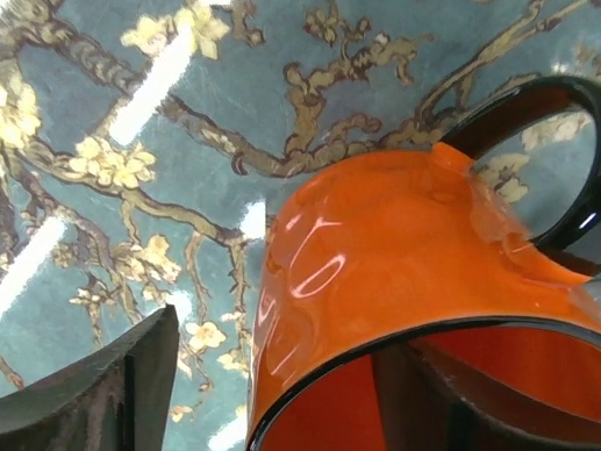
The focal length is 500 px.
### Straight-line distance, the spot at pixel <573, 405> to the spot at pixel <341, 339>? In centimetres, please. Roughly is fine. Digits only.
7

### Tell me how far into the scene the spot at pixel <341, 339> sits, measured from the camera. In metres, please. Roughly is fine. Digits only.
0.09

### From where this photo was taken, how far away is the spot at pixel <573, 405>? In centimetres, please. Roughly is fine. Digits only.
13

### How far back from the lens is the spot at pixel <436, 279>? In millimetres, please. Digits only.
93

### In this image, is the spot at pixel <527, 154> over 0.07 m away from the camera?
yep

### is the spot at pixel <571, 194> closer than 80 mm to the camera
nope

